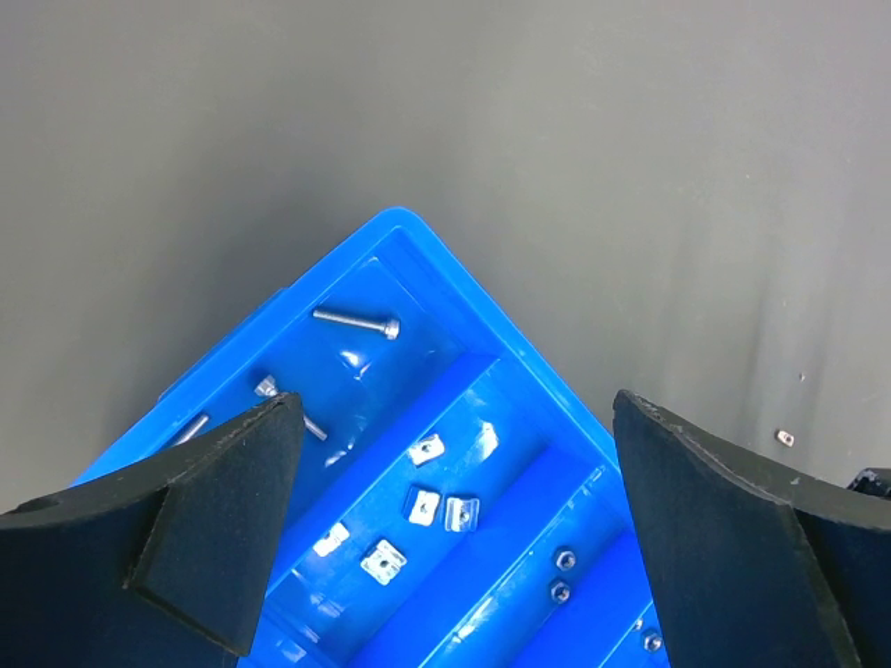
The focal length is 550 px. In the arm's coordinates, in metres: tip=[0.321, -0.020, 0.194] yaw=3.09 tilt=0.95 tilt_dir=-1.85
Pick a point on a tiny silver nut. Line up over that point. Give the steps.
Tiny silver nut: pixel (650, 639)
Going straight down, the gripper lands at: (369, 382)
Gap right in the image ≈ 0.193 m
Gap up in the image ≈ -0.179 m
Image right, in the arm's axes = (cos(yaw), sin(yaw)) = (cos(3.09), sin(3.09)) = (-0.999, 0.052)
Image up, in the arm's axes = (-sin(yaw), cos(yaw)) = (-0.052, -0.999)
Move = gap right · image right + gap up · image up = 0.193 · (-0.999, 0.052) + (-0.179) · (-0.052, -0.999) = (-0.183, 0.189) m
Target = tip + move = (0.321, -0.020) + (-0.183, 0.189) = (0.138, 0.169) m
Distance to move = √((-0.183)² + 0.189²) = 0.263 m
Lined up to begin with (within 0.02 m)? 0.263 ≥ 0.02, so no
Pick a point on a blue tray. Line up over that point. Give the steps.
Blue tray: pixel (462, 383)
Going straight down, the gripper lands at: (369, 382)
Gap right in the image ≈ 0.042 m
Gap up in the image ≈ 0.000 m
Image right, in the arm's axes = (cos(yaw), sin(yaw)) = (cos(3.09), sin(3.09)) = (-0.999, 0.052)
Image up, in the arm's axes = (-sin(yaw), cos(yaw)) = (-0.052, -0.999)
Move = gap right · image right + gap up · image up = 0.042 · (-0.999, 0.052) + 0.000 · (-0.052, -0.999) = (-0.042, 0.002) m
Target = tip + move = (0.321, -0.020) + (-0.042, 0.002) = (0.279, -0.018) m
Distance to move = √((-0.042)² + 0.002²) = 0.042 m
Lined up to begin with (within 0.02 m)? 0.042 ≥ 0.02, so no
